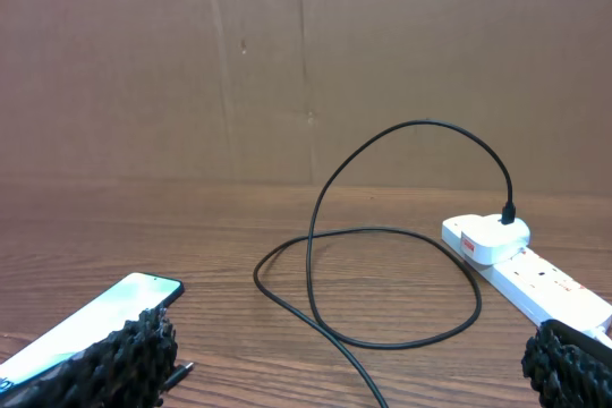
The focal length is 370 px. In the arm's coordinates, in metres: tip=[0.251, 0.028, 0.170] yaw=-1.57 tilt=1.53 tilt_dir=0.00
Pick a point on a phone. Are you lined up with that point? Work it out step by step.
Phone: pixel (144, 290)
Where the gripper would land if lowered straight down: below the picture
Gap right in the picture ≈ -0.232 m
Gap up in the picture ≈ 0.231 m
Picture right, in the arm's axes = (cos(yaw), sin(yaw)) = (cos(-1.57), sin(-1.57)) = (0.001, -1.000)
Picture up, in the arm's axes = (-sin(yaw), cos(yaw)) = (1.000, 0.001)
Move = gap right · picture right + gap up · picture up = -0.232 · (0.001, -1.000) + 0.231 · (1.000, 0.001) = (0.231, 0.232) m
Goal = tip + move = (0.251, 0.028) + (0.231, 0.232) = (0.482, 0.260) m
Distance to move = √(0.231² + 0.232²) = 0.327 m
Lined up (within 0.02 m)? 0.327 ≥ 0.02, so no
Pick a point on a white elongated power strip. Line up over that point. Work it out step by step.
White elongated power strip: pixel (542, 290)
Where the gripper would land if lowered straight down: below the picture
Gap right in the picture ≈ 0.164 m
Gap up in the picture ≈ 0.199 m
Picture right, in the arm's axes = (cos(yaw), sin(yaw)) = (cos(-1.57), sin(-1.57)) = (0.001, -1.000)
Picture up, in the arm's axes = (-sin(yaw), cos(yaw)) = (1.000, 0.001)
Move = gap right · picture right + gap up · picture up = 0.164 · (0.001, -1.000) + 0.199 · (1.000, 0.001) = (0.199, -0.164) m
Goal = tip + move = (0.251, 0.028) + (0.199, -0.164) = (0.450, -0.136) m
Distance to move = √(0.199² + (-0.164)²) = 0.258 m
Already lined up (within 0.02 m)? 0.258 ≥ 0.02, so no
